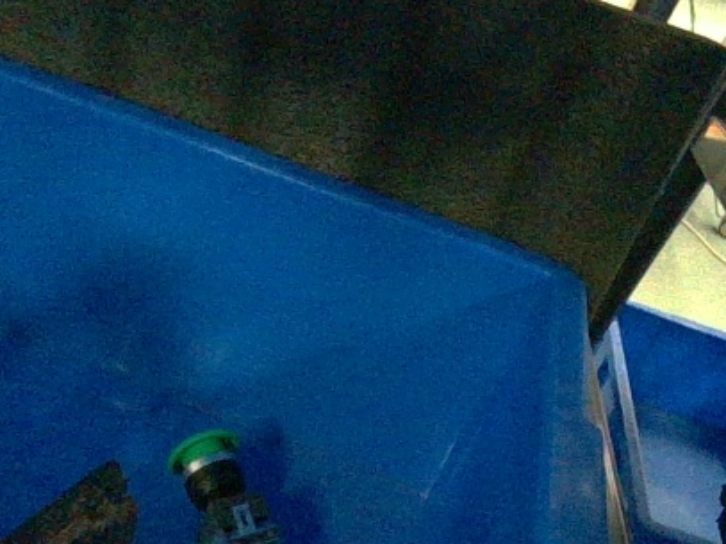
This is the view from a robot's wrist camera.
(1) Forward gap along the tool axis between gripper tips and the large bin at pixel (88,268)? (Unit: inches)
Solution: 10.7 inches
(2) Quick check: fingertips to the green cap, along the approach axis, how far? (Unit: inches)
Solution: 8.2 inches
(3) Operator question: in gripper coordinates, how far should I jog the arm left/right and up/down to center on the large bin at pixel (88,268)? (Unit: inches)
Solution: left: 6.4 inches, then down: 3.9 inches
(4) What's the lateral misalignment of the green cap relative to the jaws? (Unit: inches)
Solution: left: 3.5 inches
